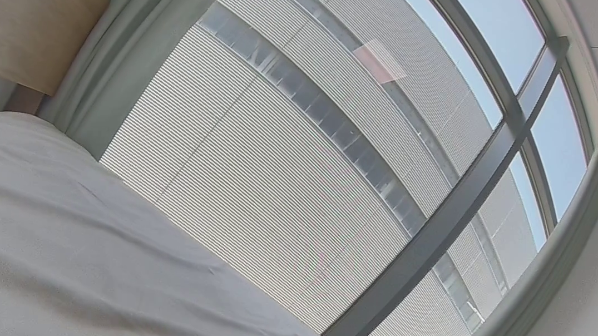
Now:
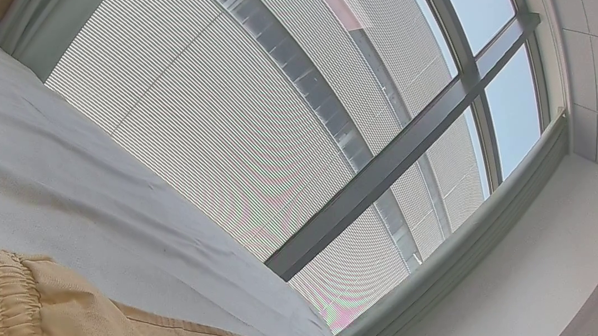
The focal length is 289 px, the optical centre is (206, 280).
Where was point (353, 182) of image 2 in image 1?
[409, 246]
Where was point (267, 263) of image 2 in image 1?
[326, 335]
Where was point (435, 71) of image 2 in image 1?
[480, 118]
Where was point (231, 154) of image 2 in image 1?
[286, 226]
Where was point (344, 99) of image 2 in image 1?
[396, 160]
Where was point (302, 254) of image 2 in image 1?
[363, 325]
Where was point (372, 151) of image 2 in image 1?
[427, 210]
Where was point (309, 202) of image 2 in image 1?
[367, 269]
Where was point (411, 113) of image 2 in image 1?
[461, 165]
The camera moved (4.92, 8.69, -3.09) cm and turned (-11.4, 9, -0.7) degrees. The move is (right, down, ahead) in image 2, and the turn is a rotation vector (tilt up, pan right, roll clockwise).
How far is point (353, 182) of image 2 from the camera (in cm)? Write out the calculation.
Same point in image 1: (409, 246)
Lens distortion: too large to triangulate
Depth ≈ 136.5 cm
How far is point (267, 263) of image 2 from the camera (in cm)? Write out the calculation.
Same point in image 1: (326, 335)
Lens distortion: too large to triangulate
Depth ≈ 155.7 cm
